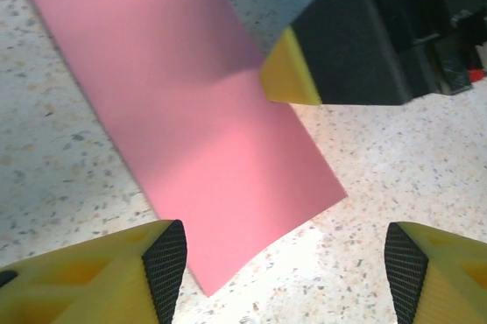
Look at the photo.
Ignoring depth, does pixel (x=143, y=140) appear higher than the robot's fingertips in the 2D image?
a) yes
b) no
a)
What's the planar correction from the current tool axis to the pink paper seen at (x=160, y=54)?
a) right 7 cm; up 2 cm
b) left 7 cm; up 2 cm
b)
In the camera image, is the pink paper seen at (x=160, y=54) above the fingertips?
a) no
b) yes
b)
